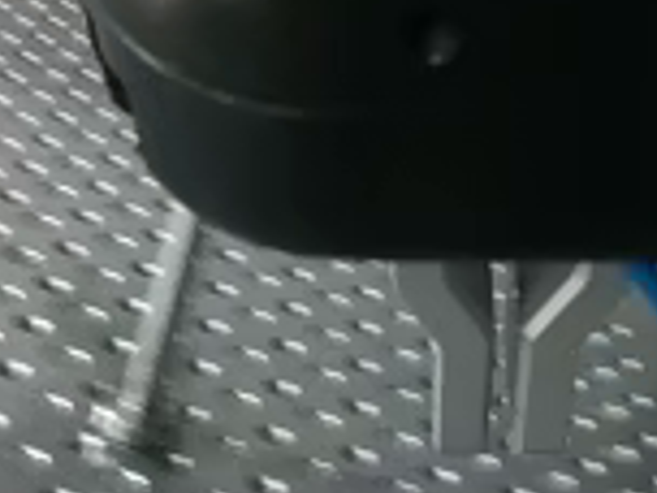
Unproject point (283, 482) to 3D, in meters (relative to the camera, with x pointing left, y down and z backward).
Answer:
(0.010, 0.051, -0.283)

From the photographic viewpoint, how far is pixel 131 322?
32.2cm

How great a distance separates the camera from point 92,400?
0.961 feet

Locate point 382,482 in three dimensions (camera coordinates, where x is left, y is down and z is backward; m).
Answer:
(-0.012, 0.053, -0.294)

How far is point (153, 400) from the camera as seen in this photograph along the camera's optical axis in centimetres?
28.0

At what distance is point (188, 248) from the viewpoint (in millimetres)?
263

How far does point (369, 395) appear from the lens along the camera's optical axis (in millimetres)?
323

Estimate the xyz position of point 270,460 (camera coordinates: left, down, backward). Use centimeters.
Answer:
(1.3, 4.7, -28.8)

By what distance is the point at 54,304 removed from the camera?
31.9 cm

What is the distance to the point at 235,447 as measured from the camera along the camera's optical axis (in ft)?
0.95

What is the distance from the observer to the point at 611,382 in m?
0.36

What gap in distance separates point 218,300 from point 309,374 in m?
0.04

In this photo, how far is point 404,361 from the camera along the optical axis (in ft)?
1.13

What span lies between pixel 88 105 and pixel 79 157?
0.04m

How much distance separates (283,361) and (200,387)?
1.09 inches
